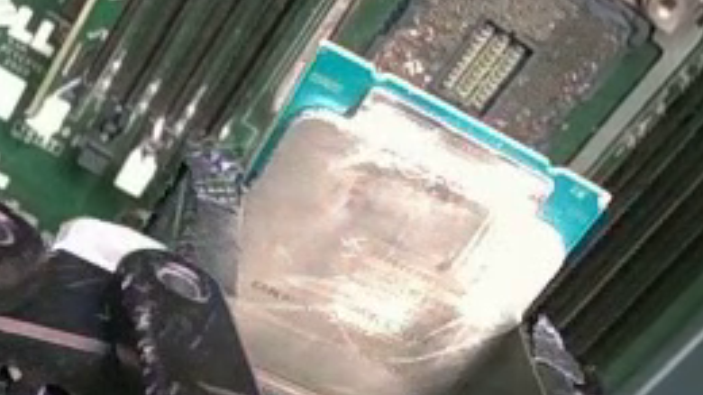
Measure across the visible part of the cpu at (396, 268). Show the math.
Real span ≈ 4.1 cm
Edges: (244, 183), (506, 329)
Span in the image = √((506 − 244)² + (329 − 183)²) = 300 px
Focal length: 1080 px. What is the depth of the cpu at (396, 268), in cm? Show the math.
Depth = focal length × real span / span in the image = 1080 × 4.1 / 300 = 14.8 cm
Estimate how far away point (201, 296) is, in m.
0.115
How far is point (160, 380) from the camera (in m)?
0.098
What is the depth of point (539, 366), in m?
0.141
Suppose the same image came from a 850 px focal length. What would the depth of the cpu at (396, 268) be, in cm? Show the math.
Depth = focal length × real span / span in the image = 850 × 4.1 / 300 = 11.6 cm
